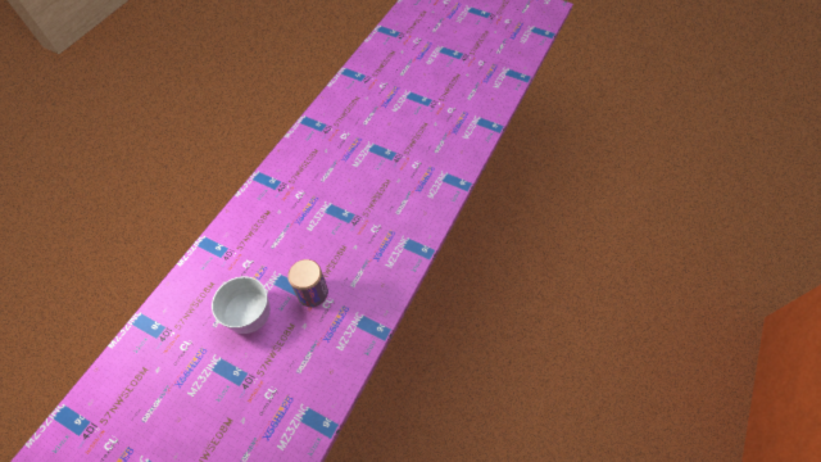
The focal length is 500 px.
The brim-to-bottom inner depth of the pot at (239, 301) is 6.2 centimeters.
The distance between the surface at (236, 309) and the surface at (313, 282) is 22.4 centimeters.
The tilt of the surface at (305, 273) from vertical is 90°.
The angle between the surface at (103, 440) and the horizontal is 0°.
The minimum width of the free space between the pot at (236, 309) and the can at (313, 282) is 5.8 centimeters.
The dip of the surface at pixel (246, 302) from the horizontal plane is 0°.
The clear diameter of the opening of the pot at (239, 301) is 11.7 centimeters.
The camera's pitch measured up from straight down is 31°.
